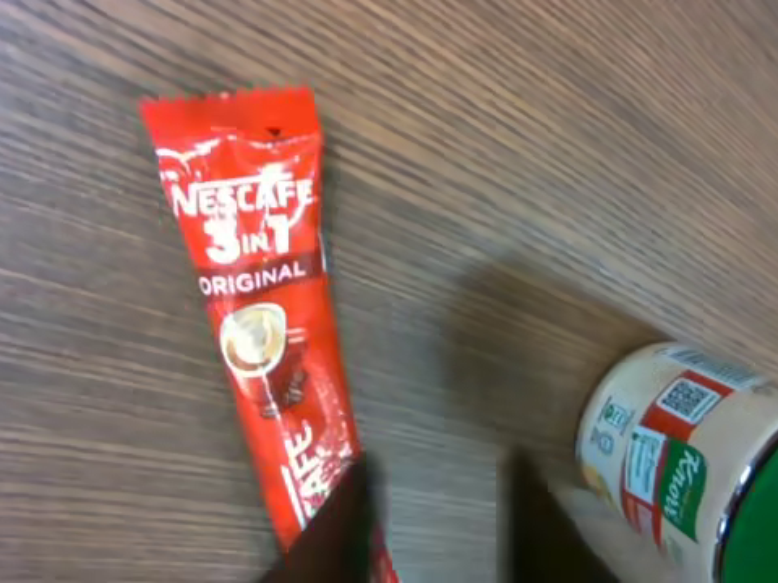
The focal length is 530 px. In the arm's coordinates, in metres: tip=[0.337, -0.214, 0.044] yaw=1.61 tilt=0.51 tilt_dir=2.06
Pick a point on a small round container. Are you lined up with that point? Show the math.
Small round container: at (777, 488)
Where the gripper would land: (346, 367)
Error right in the picture ≈ 0.088 m
Error up in the picture ≈ -0.021 m
Picture right, in the arm's axes = (cos(yaw), sin(yaw)) = (cos(1.61), sin(1.61)) = (-0.039, 0.999)
Picture up, in the arm's axes = (-sin(yaw), cos(yaw)) = (-0.999, -0.039)
Move = error right · picture right + error up · picture up = 0.088 · (-0.039, 0.999) + (-0.021) · (-0.999, -0.039) = (0.018, 0.089) m
Target = tip + move = (0.337, -0.214) + (0.018, 0.089) = (0.355, -0.125) m
Distance to move = √(0.018² + 0.089²) = 0.091 m
Lined up (within 0.02 m)? 0.091 ≥ 0.02, so no
